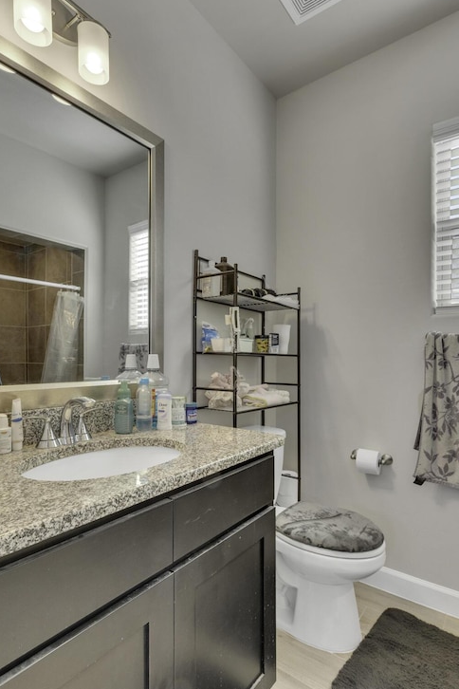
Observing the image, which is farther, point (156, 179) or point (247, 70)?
point (247, 70)

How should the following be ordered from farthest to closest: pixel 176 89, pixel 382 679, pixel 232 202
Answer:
pixel 232 202 > pixel 176 89 > pixel 382 679

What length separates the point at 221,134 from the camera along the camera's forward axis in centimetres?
194

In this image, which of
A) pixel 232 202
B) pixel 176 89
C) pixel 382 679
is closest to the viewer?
pixel 382 679

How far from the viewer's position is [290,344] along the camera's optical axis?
222 centimetres

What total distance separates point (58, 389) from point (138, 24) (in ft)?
4.68

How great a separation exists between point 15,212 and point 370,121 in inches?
69.3

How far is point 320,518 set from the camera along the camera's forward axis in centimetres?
154

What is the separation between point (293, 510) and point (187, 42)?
2.12m

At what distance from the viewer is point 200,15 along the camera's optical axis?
5.97 feet

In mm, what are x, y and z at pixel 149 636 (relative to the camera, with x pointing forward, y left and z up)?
(765, 160, -589)

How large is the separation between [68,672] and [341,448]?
163cm

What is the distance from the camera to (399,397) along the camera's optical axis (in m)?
1.84

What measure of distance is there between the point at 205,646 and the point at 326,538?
649 millimetres

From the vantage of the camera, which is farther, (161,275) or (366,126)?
(366,126)

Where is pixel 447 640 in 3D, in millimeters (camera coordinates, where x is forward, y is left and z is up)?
(1483, -885, -1200)

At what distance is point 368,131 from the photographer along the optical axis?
198cm

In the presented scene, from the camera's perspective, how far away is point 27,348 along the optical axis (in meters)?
1.17

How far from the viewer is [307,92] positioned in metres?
2.23

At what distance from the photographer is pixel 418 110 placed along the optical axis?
72.4 inches

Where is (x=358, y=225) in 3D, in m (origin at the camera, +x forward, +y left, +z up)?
(1.99, -0.68, 0.62)

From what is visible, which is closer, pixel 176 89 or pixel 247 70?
pixel 176 89

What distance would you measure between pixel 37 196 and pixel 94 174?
0.25m
